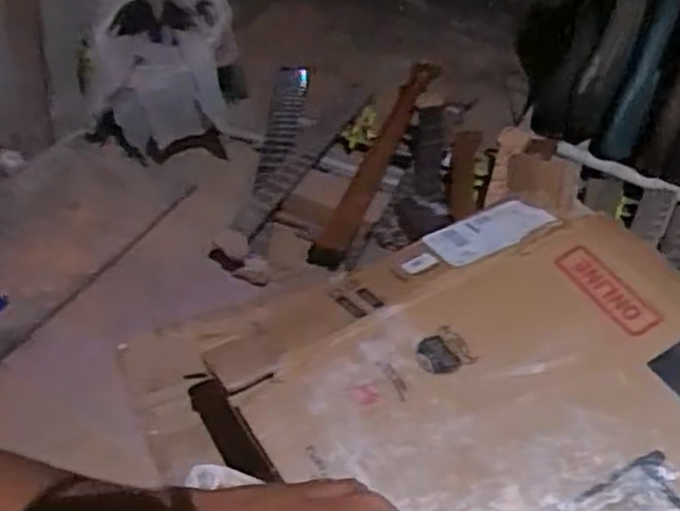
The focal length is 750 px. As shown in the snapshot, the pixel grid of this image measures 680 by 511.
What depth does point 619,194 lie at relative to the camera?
4.909 feet

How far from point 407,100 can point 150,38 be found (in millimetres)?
509

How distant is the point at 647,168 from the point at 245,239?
790 millimetres

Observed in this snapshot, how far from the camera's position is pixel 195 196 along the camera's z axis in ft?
4.733

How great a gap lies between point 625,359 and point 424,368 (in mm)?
218

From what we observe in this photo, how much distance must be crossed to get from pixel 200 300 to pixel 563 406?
755 mm

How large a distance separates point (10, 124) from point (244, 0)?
657mm

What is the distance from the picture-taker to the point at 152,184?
1.463 metres

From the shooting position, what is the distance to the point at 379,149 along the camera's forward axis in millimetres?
1520

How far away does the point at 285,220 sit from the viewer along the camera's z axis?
1.428 meters

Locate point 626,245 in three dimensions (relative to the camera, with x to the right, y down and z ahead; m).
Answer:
(0.342, -0.011, 0.899)

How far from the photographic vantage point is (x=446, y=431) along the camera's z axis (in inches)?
30.31

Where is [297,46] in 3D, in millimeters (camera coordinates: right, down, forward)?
(-103, -497, 1843)

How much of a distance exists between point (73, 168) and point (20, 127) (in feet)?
0.525

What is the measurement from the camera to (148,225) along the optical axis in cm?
140.7

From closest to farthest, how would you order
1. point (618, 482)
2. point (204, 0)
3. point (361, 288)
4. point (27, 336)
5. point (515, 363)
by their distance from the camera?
point (618, 482), point (515, 363), point (361, 288), point (27, 336), point (204, 0)

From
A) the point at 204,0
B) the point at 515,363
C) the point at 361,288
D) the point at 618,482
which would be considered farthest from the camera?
the point at 204,0

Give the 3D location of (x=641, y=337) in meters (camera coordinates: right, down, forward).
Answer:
(0.334, 0.091, 0.826)

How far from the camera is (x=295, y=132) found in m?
1.582

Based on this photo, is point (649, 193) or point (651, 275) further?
point (649, 193)

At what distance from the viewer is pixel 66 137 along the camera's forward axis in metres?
1.489

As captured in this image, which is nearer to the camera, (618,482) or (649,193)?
(618,482)

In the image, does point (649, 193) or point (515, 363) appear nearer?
point (515, 363)
